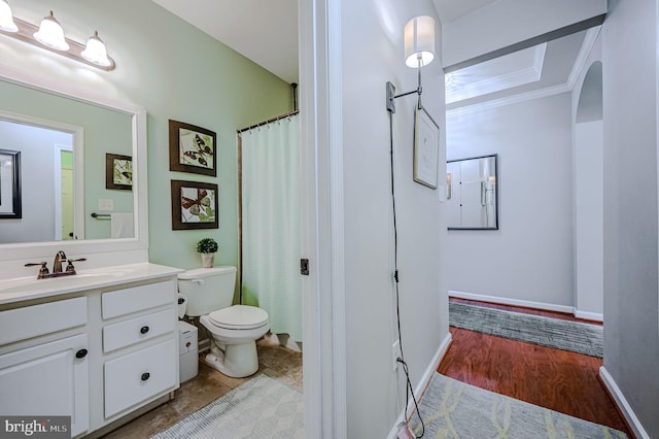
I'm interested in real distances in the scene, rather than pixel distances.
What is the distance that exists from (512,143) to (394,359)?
3.10 m

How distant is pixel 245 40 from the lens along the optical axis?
2312 mm

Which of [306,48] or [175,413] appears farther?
[175,413]

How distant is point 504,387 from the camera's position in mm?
1680

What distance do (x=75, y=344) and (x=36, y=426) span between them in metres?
0.31

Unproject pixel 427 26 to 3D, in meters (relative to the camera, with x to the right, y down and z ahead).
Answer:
(0.41, -0.81, 1.12)

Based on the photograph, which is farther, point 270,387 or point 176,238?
point 176,238

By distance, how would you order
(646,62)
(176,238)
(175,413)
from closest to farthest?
(646,62) → (175,413) → (176,238)

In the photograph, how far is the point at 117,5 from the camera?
5.76 feet

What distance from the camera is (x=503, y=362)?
1.98 m

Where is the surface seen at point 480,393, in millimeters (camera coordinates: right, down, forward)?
(912, 1049, 1622)

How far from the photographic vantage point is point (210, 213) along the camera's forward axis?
226 centimetres

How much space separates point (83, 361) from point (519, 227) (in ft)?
12.8

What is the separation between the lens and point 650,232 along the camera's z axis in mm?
1190

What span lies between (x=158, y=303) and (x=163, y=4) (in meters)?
2.09

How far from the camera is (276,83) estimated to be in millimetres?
2850

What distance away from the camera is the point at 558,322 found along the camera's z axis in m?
2.69

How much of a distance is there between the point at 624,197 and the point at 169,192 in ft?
9.29

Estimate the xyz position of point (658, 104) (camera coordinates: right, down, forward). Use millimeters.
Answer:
(1363, -476, 1111)

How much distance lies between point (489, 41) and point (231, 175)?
7.40 feet

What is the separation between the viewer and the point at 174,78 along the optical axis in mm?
2043

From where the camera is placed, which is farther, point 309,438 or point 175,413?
point 175,413

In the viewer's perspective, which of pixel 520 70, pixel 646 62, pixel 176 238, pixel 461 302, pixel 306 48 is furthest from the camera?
pixel 461 302
